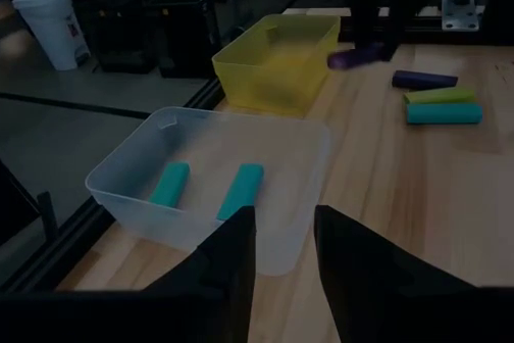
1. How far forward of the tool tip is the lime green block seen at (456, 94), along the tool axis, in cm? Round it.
~29 centimeters
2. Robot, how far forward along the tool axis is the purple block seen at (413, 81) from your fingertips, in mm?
~342 millimeters
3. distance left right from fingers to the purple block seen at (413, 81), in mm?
193 millimeters to the right
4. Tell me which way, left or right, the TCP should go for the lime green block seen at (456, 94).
Right
